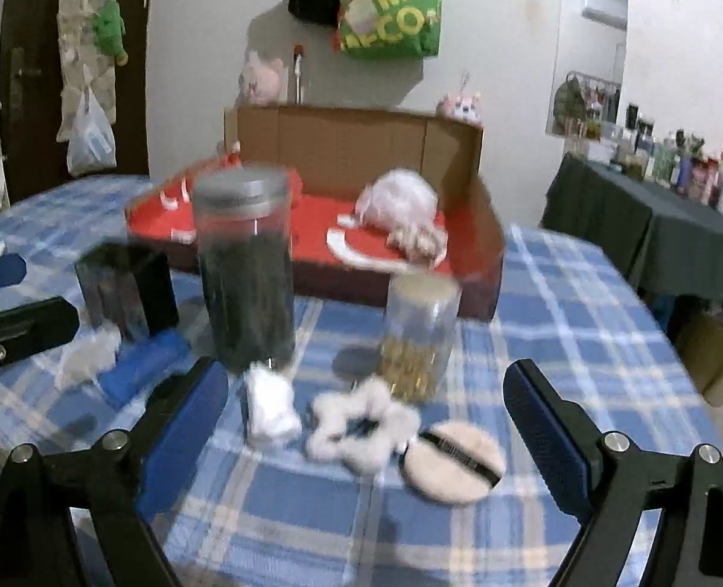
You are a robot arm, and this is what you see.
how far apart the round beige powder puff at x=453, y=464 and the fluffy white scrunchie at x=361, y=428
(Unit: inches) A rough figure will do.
Estimated: 2in.
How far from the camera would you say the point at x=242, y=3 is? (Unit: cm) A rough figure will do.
The camera is 110cm from the point at x=242, y=3.
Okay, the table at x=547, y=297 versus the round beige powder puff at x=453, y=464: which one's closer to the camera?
Closer: the round beige powder puff
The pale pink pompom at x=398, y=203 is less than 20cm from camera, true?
Nope.
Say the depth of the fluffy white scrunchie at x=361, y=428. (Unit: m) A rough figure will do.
Depth: 0.20m.
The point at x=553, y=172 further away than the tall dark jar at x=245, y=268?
Yep.
